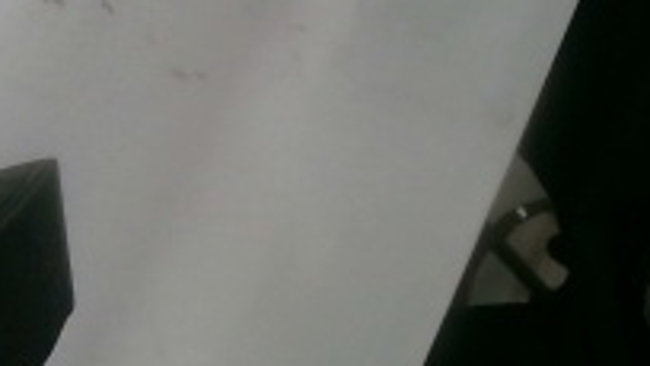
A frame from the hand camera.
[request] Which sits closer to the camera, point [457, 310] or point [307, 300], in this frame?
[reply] point [307, 300]
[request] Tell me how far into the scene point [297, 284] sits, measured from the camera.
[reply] 32.4 cm
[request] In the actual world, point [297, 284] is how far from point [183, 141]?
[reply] 8.5 cm
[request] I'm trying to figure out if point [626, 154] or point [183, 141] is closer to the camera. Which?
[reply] point [183, 141]
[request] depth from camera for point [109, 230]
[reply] 30.8 cm
